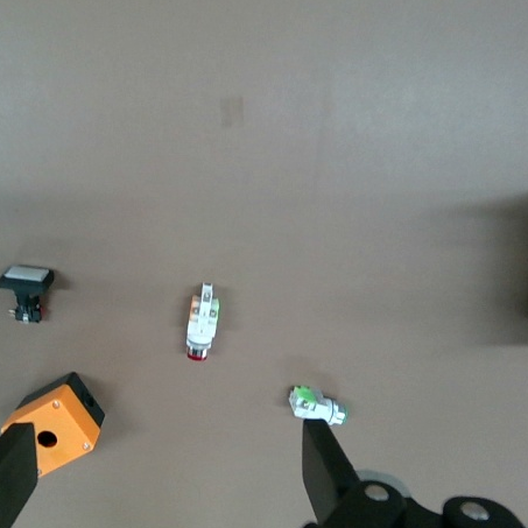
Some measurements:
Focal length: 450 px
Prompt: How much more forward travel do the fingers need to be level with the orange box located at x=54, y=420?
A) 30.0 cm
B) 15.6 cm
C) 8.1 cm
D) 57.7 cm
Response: A) 30.0 cm

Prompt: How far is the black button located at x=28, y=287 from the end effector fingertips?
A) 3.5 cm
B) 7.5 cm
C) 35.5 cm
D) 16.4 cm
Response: C) 35.5 cm

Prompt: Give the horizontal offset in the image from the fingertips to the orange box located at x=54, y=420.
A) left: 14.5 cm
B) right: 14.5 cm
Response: A) left: 14.5 cm

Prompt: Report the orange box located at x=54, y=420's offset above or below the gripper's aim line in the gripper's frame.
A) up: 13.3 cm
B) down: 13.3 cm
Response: B) down: 13.3 cm

